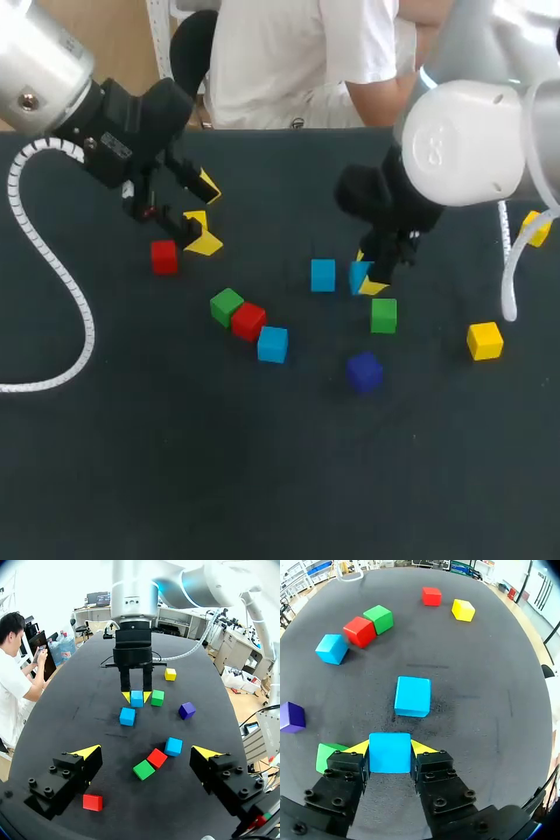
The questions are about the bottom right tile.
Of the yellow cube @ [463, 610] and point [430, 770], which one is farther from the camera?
The yellow cube @ [463, 610] is deeper.
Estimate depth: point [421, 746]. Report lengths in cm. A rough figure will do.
I'd estimate 9cm.
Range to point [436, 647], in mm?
It's 164mm away.
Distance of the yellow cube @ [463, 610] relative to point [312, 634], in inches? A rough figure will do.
It's about 11in.
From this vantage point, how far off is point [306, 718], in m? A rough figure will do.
The depth is 0.11m.
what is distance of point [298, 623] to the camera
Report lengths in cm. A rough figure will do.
16cm or so.
